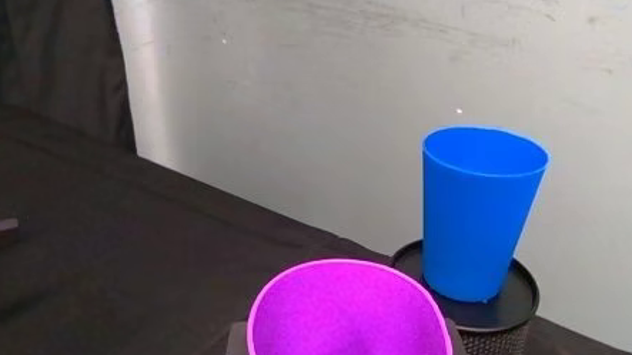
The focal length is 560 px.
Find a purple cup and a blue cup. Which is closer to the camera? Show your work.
Purple cup: pixel (348, 340), depth ~ 16.6 cm
Blue cup: pixel (488, 186), depth ~ 26.5 cm
Comparison: 16.6 < 26.5
Closer: purple cup
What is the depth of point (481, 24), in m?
0.681
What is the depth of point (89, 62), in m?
0.938
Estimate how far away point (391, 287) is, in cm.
15.7
